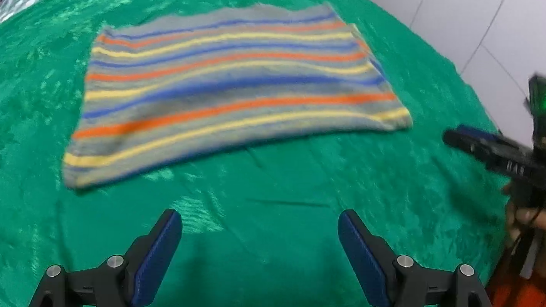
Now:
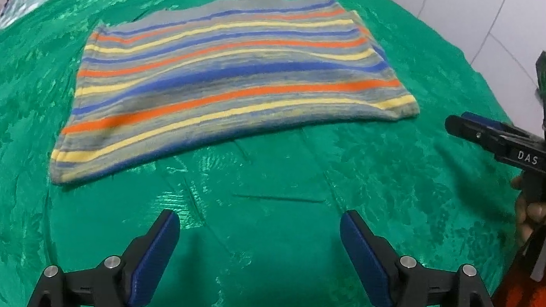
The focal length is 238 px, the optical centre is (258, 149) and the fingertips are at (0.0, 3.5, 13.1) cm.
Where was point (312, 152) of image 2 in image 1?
[319, 161]
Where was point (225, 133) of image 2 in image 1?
[238, 142]
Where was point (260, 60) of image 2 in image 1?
[268, 72]
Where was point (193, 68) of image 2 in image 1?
[203, 77]
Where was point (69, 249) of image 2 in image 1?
[86, 254]
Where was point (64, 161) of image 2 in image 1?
[78, 165]
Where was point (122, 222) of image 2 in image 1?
[142, 227]
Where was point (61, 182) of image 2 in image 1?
[76, 187]
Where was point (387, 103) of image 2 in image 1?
[384, 116]
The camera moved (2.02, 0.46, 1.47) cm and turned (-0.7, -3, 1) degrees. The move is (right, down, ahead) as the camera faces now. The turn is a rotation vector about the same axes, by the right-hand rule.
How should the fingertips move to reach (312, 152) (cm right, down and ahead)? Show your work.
Match in image 1: (319, 161)
Lens distortion: small
Corrected for the turn = (319, 161) rotated by (0.7, 3, -1) degrees = (333, 157)
Parallax in x = 333 - 312 = 21 px
Pixels from centre = 333 - 258 = 75 px
Depth = (focal length * move right - pixels from centre * move ahead) / parallax = (238 * 2.02 - 75 * 1.47) / 21 = (480.76 - 110.25) / 21 = 370.51 / 21 = 17.6 cm
Right of the camera = (x - centre x) * depth / focal length = (312 - 258) * 17.6 / 238 = 4.0 cm
Down from the camera = (y - centre y) * depth / focal length = (152 - 149) * 17.6 / 238 = 0.2 cm
Offset = (right, down, depth) - fingertips = (4.0, 0.2, 17.6) - (0.0, 3.5, 13.1) = (4.0, -3.3, 4.5) cm
Would closing now pinch that exact spot? no
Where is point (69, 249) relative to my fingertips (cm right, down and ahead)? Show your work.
Match in image 1: (86, 254)
Lens distortion: too large to triangulate
Depth ~ 12.5 cm
Right of the camera ~ -14.2 cm
Down from the camera ~ 7.5 cm
Offset = (right, down, depth) - fingertips = (-14.2, 7.5, 12.5) - (0.0, 3.5, 13.1) = (-14.2, 4.0, -0.6) cm
Would closing now pinch that exact spot? no
